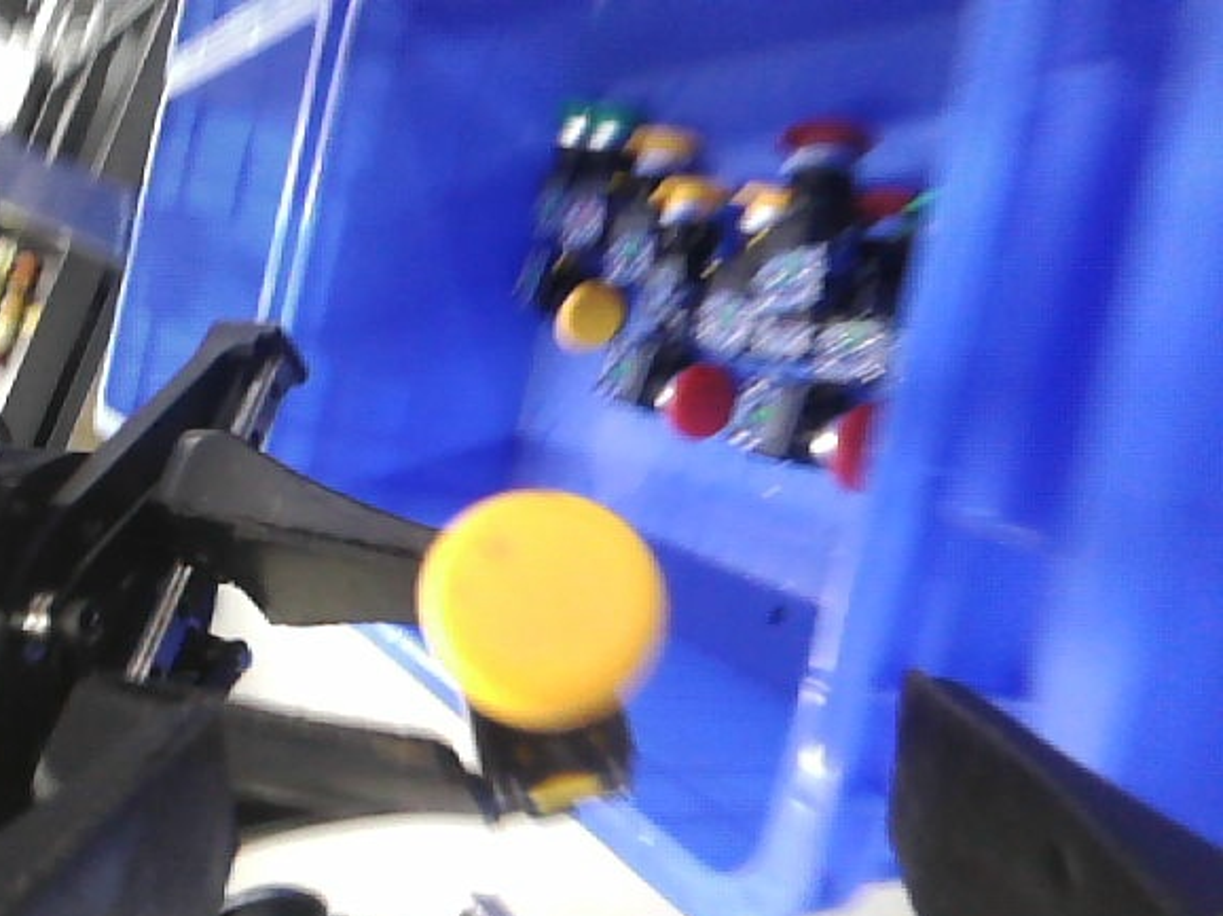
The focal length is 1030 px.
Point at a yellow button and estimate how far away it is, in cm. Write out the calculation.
Position in the image: (542, 601)
Endpoints: (472, 507), (619, 706)
Span in the image = sqrt((619 - 472)^2 + (706 - 507)^2) = 247 px
Physical span: about 3.6 cm
Depth = focal length * physical span / span in the image = 1030 * 3.6 / 247 = 15.0 cm
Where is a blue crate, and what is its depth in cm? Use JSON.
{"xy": [350, 159], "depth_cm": 54.7}
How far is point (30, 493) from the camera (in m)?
0.191
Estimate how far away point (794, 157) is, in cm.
40.0
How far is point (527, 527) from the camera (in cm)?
15.3
